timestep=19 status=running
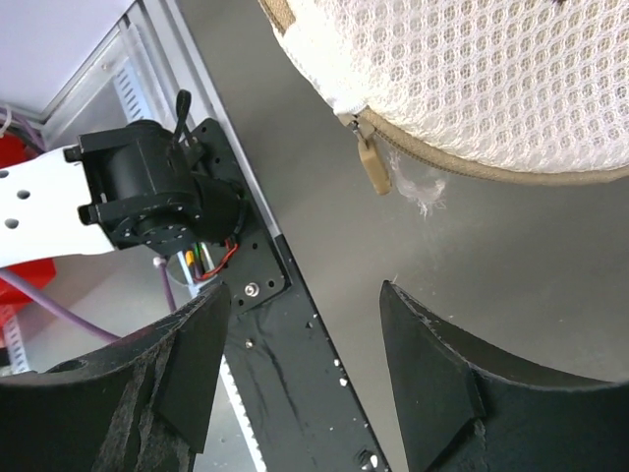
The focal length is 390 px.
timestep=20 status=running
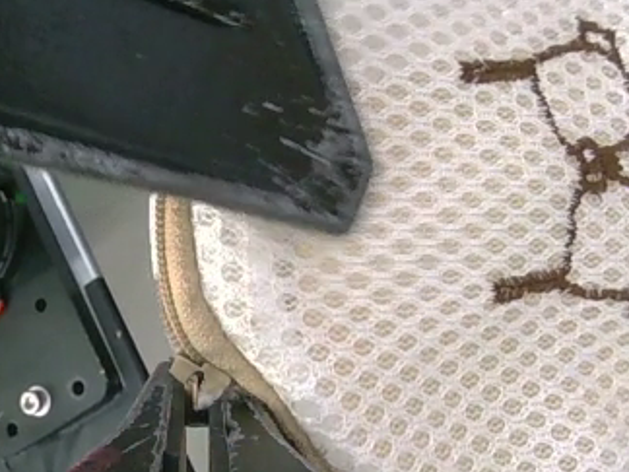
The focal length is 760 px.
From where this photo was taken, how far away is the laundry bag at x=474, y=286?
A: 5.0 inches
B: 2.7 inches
A: 5.0 inches
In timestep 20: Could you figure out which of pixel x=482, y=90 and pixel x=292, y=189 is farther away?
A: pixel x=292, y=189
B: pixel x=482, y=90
B: pixel x=482, y=90
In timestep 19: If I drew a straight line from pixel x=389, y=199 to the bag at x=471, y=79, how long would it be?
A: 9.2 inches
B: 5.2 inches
A: 9.2 inches
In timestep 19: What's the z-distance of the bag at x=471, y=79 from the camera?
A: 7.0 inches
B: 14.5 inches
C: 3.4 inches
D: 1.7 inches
C: 3.4 inches
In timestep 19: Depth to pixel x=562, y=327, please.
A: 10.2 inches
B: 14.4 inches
A: 10.2 inches
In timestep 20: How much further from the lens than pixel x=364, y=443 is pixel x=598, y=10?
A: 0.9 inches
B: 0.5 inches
A: 0.9 inches
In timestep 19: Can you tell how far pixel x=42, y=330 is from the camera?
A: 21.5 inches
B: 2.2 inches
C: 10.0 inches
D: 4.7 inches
A: 21.5 inches
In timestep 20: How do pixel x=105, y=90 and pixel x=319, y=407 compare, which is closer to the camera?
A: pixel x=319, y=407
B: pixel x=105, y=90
B: pixel x=105, y=90
